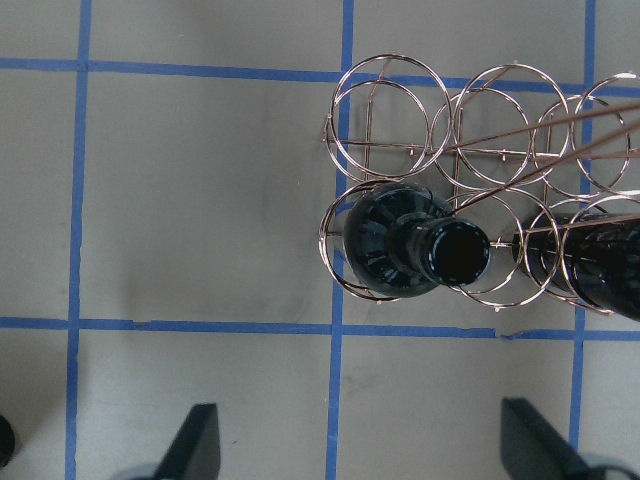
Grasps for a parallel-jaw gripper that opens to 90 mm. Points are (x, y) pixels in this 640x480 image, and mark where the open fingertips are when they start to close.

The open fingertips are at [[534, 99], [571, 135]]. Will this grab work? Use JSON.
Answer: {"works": true}

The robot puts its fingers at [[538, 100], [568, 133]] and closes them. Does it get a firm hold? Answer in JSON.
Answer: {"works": true}

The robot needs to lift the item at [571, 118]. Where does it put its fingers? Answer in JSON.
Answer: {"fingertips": [[532, 100], [568, 138]]}

